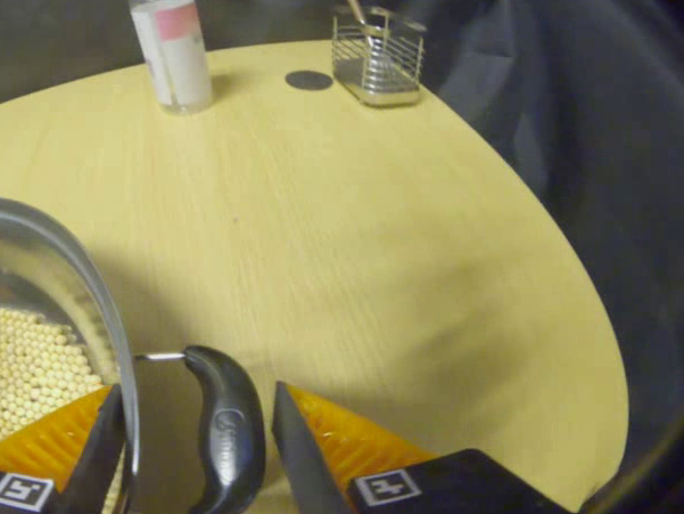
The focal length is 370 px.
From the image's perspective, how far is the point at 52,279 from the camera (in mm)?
146

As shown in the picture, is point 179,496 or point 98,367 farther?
point 98,367

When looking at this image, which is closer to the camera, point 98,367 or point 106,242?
point 98,367

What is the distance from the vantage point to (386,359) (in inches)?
7.91

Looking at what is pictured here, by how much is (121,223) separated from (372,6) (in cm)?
49.4

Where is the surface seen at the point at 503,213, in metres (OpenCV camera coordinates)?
(0.140, -0.036, 0.285)

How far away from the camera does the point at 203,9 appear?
356 millimetres

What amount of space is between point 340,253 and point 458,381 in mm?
118

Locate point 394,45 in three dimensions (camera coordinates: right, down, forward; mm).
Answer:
(73, -225, 305)

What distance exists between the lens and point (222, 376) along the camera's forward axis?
116 mm

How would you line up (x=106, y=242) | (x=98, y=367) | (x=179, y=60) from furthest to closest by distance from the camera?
(x=179, y=60) > (x=106, y=242) > (x=98, y=367)

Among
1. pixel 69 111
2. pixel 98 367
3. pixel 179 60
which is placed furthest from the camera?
pixel 69 111

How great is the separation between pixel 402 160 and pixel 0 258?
30.9 centimetres

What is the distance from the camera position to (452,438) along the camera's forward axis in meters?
0.18

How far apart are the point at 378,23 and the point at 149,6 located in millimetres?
255

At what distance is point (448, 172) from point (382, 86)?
118mm

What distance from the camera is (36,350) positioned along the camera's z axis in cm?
15.4

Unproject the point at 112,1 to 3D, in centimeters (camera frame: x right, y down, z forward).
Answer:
(-24.5, -37.3, 28.6)

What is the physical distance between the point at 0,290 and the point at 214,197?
0.561 ft

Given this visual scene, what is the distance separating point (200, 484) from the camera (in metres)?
0.14

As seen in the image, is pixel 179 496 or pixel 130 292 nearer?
pixel 179 496

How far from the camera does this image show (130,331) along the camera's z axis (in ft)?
0.59

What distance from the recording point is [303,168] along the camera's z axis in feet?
0.93
